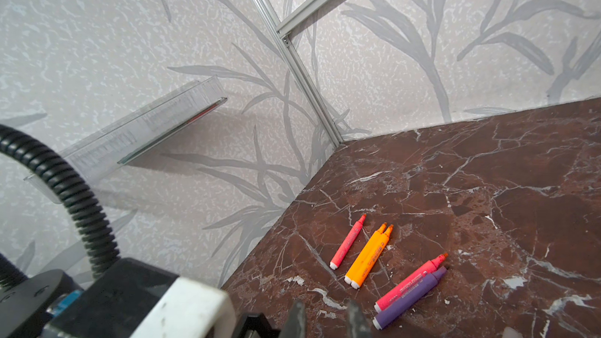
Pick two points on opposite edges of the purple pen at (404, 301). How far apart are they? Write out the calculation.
Physical size ≈ 11.8 cm
Opposite edges: (374, 326), (446, 268)
Size in the image = √((446 − 374)² + (326 − 268)²) = 92 px
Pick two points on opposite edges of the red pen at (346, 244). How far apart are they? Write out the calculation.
Physical size ≈ 12.1 cm
Opposite edges: (331, 269), (365, 214)
Size in the image = √((365 − 331)² + (269 − 214)²) = 65 px
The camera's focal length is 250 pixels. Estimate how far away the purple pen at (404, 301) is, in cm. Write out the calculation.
Distance = focal length × physical size / size in the image = 250 × 11.8 / 92 = 32.1 cm
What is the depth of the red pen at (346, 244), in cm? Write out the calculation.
Distance = focal length × physical size / size in the image = 250 × 12.1 / 65 = 46.5 cm
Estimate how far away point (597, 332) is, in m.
0.227
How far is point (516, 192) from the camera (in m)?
0.378
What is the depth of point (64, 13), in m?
0.488
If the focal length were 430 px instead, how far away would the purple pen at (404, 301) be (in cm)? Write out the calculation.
Distance = focal length × physical size / size in the image = 430 × 11.8 / 92 = 55.2 cm
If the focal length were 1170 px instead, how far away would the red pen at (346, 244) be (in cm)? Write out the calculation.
Distance = focal length × physical size / size in the image = 1170 × 12.1 / 65 = 217.8 cm
